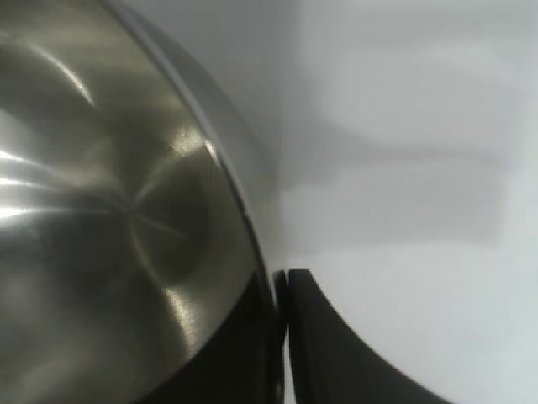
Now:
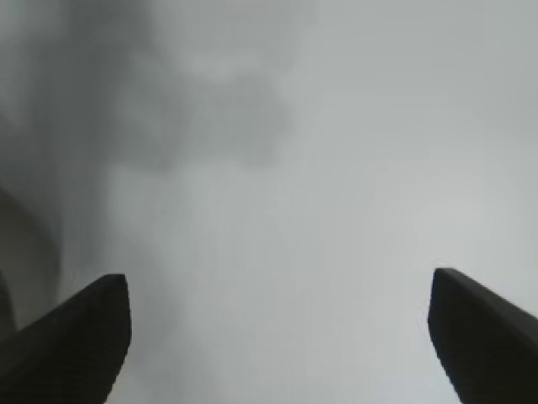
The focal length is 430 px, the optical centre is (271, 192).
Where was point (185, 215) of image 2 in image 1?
[381, 206]
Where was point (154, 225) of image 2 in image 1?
[324, 218]
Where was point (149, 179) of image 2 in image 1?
[320, 139]
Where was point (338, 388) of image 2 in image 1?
out of view
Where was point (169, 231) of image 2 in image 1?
[350, 230]
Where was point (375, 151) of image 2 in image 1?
out of view
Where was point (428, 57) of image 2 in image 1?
out of view
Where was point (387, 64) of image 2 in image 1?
out of view
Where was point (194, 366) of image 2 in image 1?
out of view
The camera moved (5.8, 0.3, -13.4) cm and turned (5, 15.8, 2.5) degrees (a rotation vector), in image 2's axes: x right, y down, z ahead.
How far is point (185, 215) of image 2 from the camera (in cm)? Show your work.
Match in image 1: (381, 206)
Lens distortion: small
Without the rotation = (381, 206) rotated by (-5, -15.8, -2.5) degrees = (262, 241)
Parallax in x = 262 - 185 = 77 px
Pixels from centre = 262 - 271 = -9 px
Depth = (focal length * move right - pixels from centre * move ahead) / parallax = (430 * 5.8 - (-9) * (-13.4)) / 77 = (2494 - 120.6) / 77 = 2373.4 / 77 = 30.8 cm
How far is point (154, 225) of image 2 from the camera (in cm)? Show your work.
Match in image 1: (324, 218)
Lens distortion: small
Without the rotation = (324, 218) rotated by (-5, -15.8, -2.5) degrees = (206, 257)
Parallax in x = 206 - 154 = 52 px
Pixels from centre = 206 - 271 = -65 px
Depth = (focal length * move right - pixels from centre * move ahead) / parallax = (430 * 5.8 - (-65) * (-13.4)) / 52 = (2494 - 871) / 52 = 1623 / 52 = 31.2 cm
